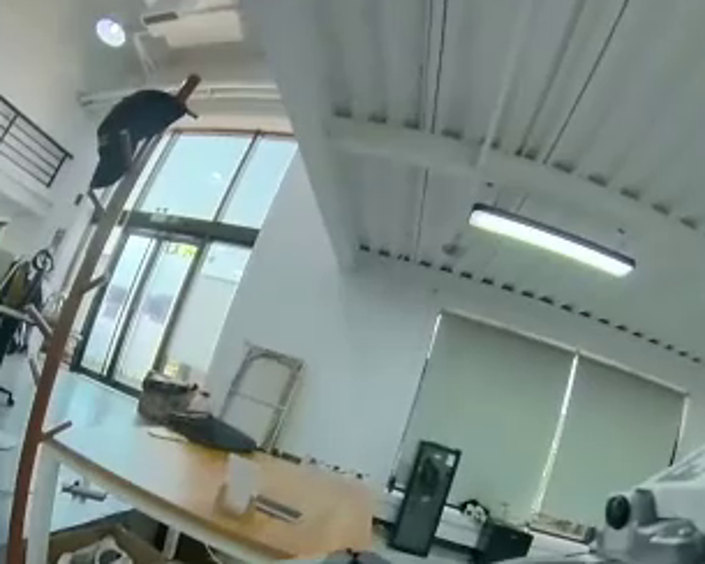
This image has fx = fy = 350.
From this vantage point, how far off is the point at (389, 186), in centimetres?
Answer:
About 304.2 cm
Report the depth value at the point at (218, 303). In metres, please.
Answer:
About 4.681 m
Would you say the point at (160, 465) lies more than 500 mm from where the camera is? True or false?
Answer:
True
